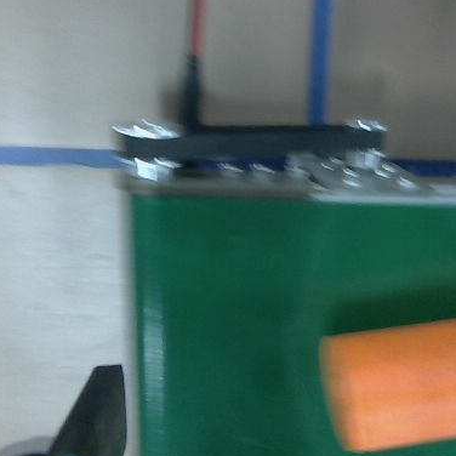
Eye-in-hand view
Left or right: where is the smooth orange plastic cylinder at pixel 394,382 relative to the jaws?
1) left
2) right
-> 2)
What's the vertical misalignment between the gripper heading and the smooth orange plastic cylinder at pixel 394,382, seen in the wrist cam?
1) down by 0.040 m
2) up by 0.040 m
-> 1)
The smooth orange plastic cylinder at pixel 394,382: how far in front of the fingers, along the direction the hand points?
1) 0.075 m
2) 0.042 m
-> 1)
